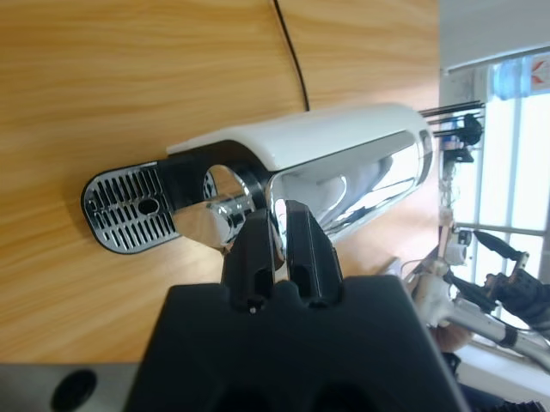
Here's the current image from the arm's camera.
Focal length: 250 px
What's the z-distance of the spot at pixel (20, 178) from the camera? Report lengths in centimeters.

21.4 centimeters

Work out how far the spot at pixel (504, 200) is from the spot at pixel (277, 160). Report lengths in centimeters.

215.2 centimeters

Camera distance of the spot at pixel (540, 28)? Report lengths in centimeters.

120.7 centimeters

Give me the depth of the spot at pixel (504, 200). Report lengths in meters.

1.684 meters

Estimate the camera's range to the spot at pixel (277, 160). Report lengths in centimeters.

14.1 centimeters

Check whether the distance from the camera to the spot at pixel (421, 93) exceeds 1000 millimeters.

nope

